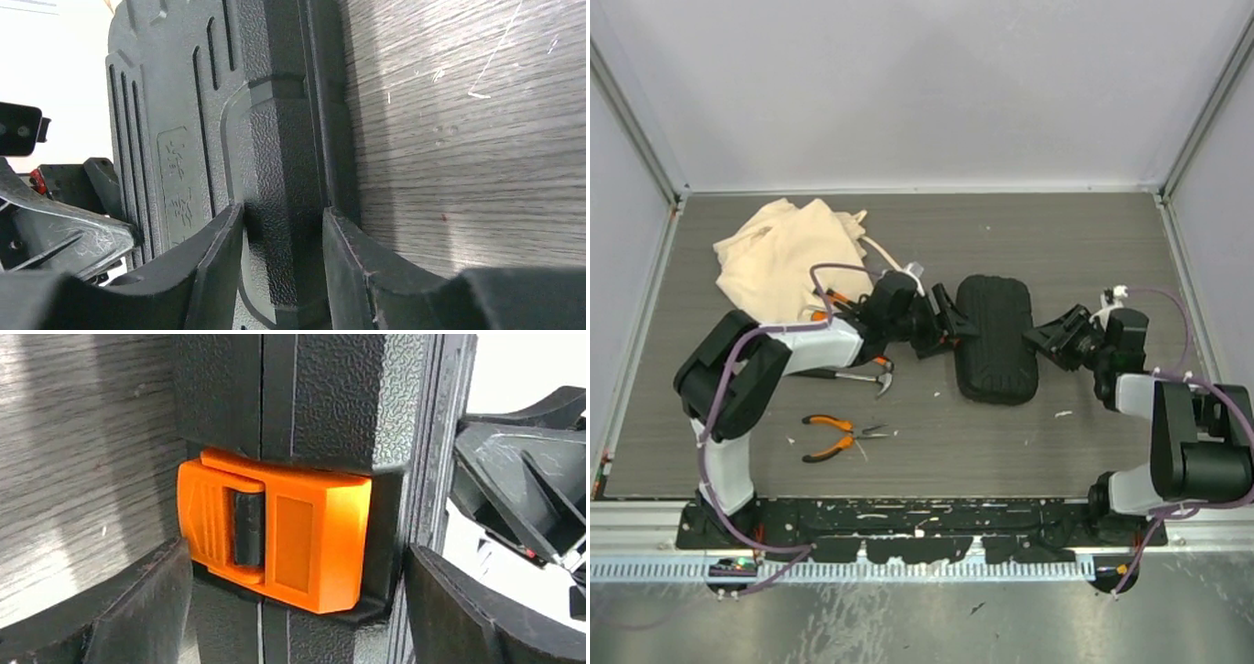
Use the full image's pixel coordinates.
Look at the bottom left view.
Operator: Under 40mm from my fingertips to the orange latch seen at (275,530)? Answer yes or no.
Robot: Yes.
